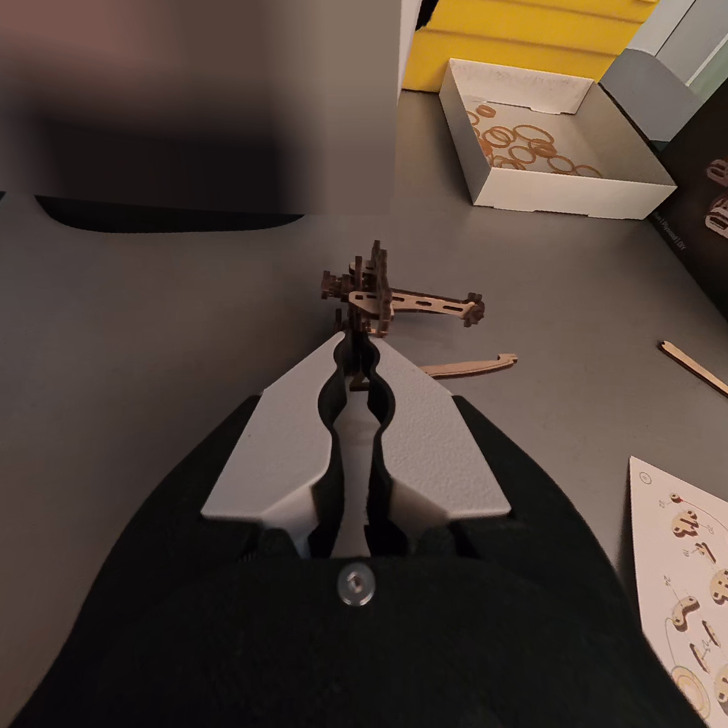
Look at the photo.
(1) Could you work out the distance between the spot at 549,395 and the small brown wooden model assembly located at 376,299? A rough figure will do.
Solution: 13 cm.
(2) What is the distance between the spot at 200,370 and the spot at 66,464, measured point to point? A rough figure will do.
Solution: 7 cm.
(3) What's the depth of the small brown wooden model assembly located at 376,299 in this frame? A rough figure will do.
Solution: 14 cm.
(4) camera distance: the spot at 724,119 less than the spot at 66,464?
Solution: No.
